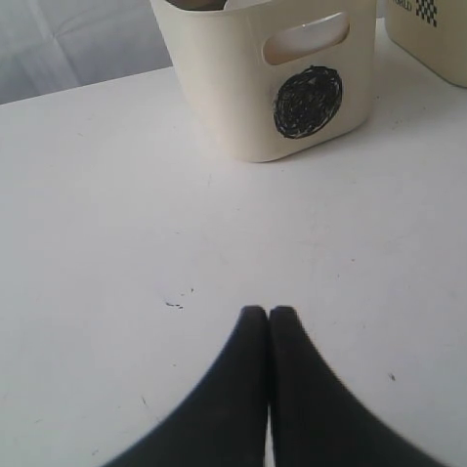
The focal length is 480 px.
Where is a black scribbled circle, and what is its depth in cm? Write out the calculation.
Position in the image: (309, 98)
Edge pixels: (274, 120), (341, 85)
Span in the image = √((341 - 274)² + (120 - 85)²) = 76 px
Physical span ≈ 6.8 cm
Distance = focal length × physical span / span in the image = 480 × 6.8 / 76 = 42.9 cm
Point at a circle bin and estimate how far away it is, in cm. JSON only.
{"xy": [273, 97], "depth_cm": 41.4}
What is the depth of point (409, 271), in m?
0.33
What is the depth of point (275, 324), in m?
0.11
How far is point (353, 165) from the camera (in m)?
0.44
